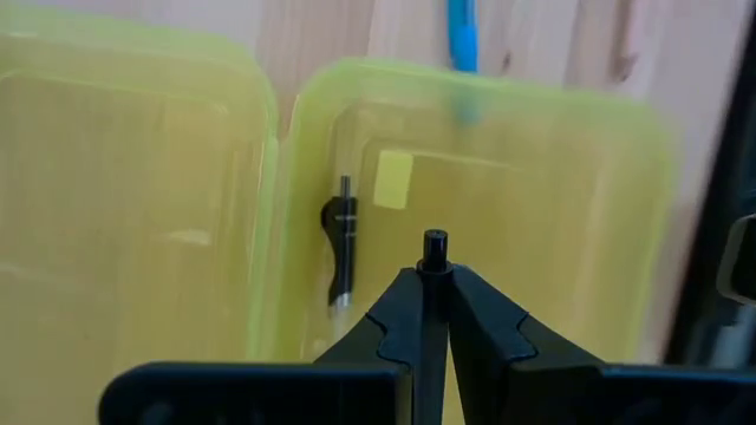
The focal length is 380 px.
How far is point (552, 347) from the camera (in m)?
0.060
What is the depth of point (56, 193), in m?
0.156
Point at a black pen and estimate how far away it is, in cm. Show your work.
Pixel: (343, 242)
Endpoints: (339, 195), (339, 318)
Span in pixels = 318 − 195 = 123 px
Physical span ≈ 5.6 cm
Depth = focal length × physical span / span in pixels = 380 × 5.6 / 123 = 17.3 cm
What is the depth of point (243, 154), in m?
0.164
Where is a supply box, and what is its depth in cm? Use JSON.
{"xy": [509, 177], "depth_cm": 17.8}
